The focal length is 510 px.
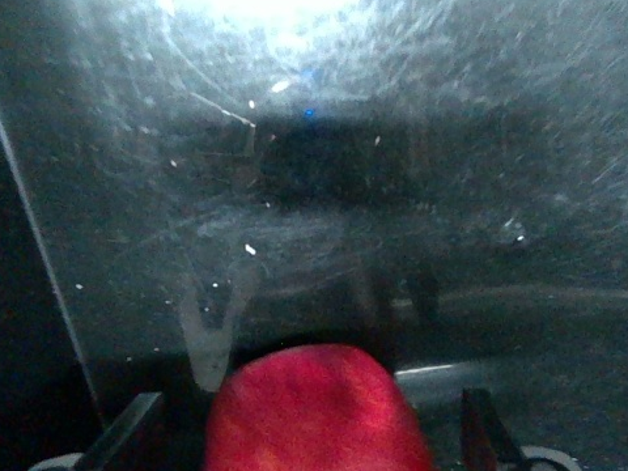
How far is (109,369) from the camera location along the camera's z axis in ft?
0.60

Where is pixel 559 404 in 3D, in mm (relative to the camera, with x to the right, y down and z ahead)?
(93, 64, 188)

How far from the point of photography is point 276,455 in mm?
130

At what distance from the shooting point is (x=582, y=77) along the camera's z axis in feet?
0.48

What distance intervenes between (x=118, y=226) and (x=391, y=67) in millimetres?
99

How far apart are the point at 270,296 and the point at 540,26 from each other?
119 millimetres

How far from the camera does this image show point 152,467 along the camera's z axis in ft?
0.48

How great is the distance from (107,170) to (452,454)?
16.1 centimetres

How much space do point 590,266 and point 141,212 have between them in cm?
15.0

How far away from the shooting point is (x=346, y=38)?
0.14m

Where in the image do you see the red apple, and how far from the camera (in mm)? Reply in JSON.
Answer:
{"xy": [315, 435], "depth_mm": 134}

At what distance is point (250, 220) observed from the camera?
0.16m

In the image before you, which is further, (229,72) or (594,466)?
(594,466)

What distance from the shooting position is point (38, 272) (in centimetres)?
16.8

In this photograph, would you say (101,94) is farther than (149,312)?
No

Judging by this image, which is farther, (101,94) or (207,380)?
(207,380)

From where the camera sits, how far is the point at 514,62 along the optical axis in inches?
5.67

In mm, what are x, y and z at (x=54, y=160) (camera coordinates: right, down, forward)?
(-79, -23, 158)
